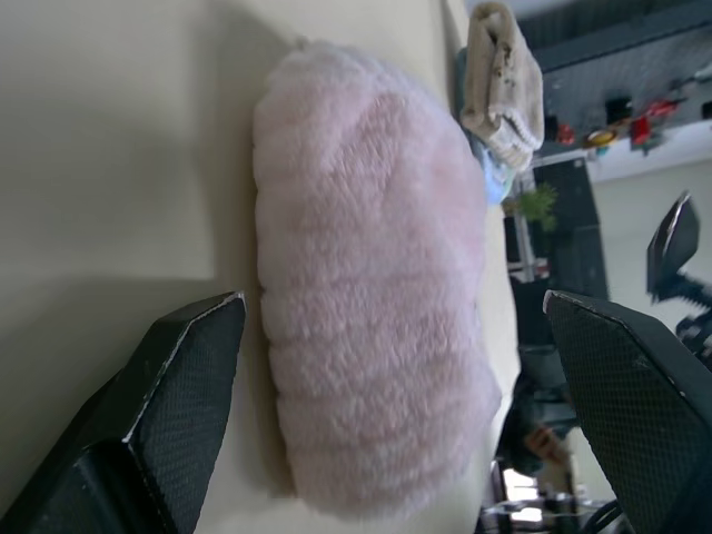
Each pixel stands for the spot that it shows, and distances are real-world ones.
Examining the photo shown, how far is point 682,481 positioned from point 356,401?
0.06 meters

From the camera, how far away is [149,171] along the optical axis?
0.09 m

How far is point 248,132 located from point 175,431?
0.247 ft

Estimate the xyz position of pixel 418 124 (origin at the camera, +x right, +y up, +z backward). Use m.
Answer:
(0.017, 0.038, -0.115)

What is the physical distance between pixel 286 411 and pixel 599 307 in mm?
69

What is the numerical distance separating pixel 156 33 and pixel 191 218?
0.04 m

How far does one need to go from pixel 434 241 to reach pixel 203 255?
5.4 cm

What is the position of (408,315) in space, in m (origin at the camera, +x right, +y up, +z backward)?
(0.012, -0.011, -0.102)

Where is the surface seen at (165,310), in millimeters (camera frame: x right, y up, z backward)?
(-38, -9, -87)

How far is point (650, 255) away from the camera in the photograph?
0.23m

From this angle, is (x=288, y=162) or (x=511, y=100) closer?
(x=288, y=162)

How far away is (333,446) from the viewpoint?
0.309 ft

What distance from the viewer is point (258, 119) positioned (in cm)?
10.5

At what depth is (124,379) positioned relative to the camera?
0.06 metres

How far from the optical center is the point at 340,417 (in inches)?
3.71

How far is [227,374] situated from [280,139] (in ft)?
0.17

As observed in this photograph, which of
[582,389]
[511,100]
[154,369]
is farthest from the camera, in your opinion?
[511,100]

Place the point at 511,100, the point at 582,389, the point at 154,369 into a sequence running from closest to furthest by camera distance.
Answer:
the point at 154,369 < the point at 582,389 < the point at 511,100

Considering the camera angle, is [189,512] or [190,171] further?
[190,171]

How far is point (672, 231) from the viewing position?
221 millimetres

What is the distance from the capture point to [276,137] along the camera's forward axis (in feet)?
0.33

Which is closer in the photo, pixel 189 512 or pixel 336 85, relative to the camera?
pixel 189 512

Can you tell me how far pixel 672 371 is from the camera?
0.207 feet
